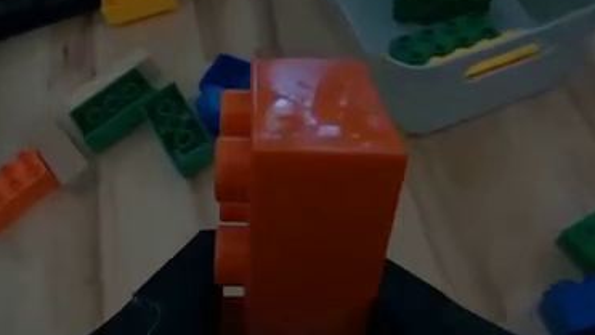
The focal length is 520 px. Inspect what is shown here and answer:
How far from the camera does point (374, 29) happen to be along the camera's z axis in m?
0.398

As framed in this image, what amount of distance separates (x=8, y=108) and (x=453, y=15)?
0.361 m

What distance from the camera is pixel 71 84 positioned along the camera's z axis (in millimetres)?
419

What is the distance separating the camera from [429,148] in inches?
13.75

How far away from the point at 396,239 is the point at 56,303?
0.222 metres

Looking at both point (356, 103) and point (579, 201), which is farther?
point (579, 201)

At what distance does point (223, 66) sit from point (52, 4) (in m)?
0.201

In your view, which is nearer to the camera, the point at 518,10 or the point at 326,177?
the point at 326,177

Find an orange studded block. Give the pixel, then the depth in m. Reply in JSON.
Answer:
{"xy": [308, 234], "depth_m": 0.072}

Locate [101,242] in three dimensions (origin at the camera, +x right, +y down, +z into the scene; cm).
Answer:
(-13.5, 5.2, 34.4)

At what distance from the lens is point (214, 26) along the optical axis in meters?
0.428

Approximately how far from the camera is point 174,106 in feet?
1.205

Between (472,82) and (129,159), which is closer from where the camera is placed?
(472,82)

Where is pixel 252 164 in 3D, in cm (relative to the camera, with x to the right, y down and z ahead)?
(-0.6, 0.0, 6.6)

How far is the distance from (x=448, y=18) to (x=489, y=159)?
110mm

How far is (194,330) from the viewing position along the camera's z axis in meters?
0.066

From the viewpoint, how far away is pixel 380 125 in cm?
7.1

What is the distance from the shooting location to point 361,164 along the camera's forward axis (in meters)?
0.066
